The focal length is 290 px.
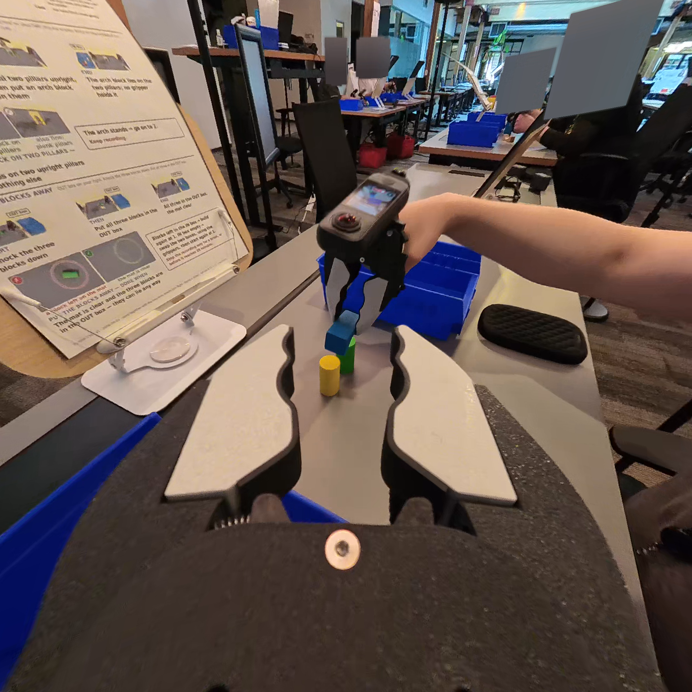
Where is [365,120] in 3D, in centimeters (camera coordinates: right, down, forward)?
(28.0, -326.9, 421.0)

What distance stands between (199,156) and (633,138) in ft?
7.748

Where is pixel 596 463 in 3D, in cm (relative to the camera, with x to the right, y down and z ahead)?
(32.7, 15.4, 37.9)

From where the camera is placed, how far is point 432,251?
653 millimetres

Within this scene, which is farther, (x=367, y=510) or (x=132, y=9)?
(x=132, y=9)

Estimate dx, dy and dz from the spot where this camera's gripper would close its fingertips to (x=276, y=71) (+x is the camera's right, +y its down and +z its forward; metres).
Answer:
(-0.476, -1.886, 1.861)

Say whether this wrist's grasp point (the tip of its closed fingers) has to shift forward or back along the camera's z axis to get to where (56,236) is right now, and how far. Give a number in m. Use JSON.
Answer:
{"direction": "forward", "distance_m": 0.143}

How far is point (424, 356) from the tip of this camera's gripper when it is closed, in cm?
5.0

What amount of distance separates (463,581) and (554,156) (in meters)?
2.151

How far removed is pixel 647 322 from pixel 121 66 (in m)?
2.550

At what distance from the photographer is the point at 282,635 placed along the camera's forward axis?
1.59 inches

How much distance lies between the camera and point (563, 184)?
175.3 cm

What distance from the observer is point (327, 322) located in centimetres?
58.2

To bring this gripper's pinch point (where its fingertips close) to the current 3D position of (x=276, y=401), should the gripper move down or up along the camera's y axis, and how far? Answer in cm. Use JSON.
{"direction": "down", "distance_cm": 2.4}

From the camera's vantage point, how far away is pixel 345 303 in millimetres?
592

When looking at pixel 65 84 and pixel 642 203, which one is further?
pixel 642 203

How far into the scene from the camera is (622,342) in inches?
64.50

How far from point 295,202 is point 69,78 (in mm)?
3199

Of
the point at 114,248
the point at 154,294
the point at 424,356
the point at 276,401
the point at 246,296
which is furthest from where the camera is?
the point at 246,296

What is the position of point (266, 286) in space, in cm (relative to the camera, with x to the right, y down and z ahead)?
(-18.5, -13.7, 67.3)

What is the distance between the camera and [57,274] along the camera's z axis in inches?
11.35

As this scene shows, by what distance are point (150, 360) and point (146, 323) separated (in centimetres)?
17.3

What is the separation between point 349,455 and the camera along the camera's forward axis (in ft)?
1.244

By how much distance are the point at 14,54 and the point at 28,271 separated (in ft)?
0.655

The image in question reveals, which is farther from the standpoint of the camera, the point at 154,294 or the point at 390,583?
the point at 154,294

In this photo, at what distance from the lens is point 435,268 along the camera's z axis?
670 millimetres

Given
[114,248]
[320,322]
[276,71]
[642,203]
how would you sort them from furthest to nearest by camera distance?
[642,203] → [276,71] → [320,322] → [114,248]
